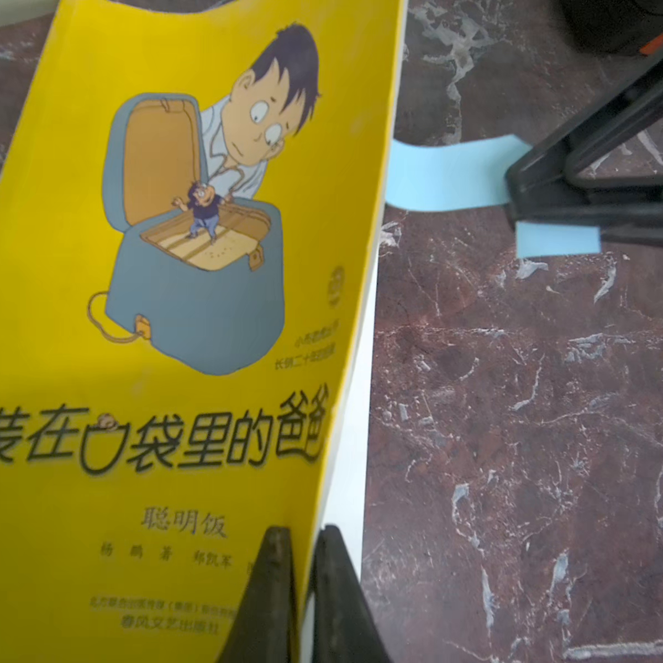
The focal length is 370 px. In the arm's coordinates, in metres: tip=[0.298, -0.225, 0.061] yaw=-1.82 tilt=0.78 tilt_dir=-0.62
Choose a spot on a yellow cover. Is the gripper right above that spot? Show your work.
Yellow cover: at (122, 436)
Spot straight below the gripper: (256, 505)
Error right in the picture: about -0.047 m
Error up in the picture: about 0.025 m
Picture right, in the arm's axes = (cos(yaw), sin(yaw)) = (cos(-1.82), sin(-1.82)) = (-0.247, -0.969)
Picture up, in the arm's axes = (-sin(yaw), cos(yaw)) = (0.969, -0.247)
Move = error right * picture right + error up * picture up = -0.047 * (-0.247, -0.969) + 0.025 * (0.969, -0.247) = (0.036, 0.039) m
Goal = tip + move = (0.298, -0.225) + (0.036, 0.039) = (0.334, -0.186) m
Length of the move = sqrt(0.036^2 + 0.039^2) = 0.053 m
Lined up (within 0.02 m)? 0.053 >= 0.02, so no
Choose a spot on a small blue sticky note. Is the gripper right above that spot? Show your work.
Small blue sticky note: at (542, 240)
Spot straight below the gripper: (256, 505)
Error right in the picture: about 0.061 m
Error up in the picture: about 0.074 m
Picture right, in the arm's axes = (cos(yaw), sin(yaw)) = (cos(-1.82), sin(-1.82)) = (-0.247, -0.969)
Picture up, in the arm's axes = (-sin(yaw), cos(yaw)) = (0.969, -0.247)
Move = error right * picture right + error up * picture up = 0.061 * (-0.247, -0.969) + 0.074 * (0.969, -0.247) = (0.057, -0.077) m
Goal = tip + move = (0.298, -0.225) + (0.057, -0.077) = (0.355, -0.302) m
Length of the move = sqrt(0.057^2 + (-0.077)^2) = 0.096 m
Lined up (within 0.02 m)? 0.096 >= 0.02, so no
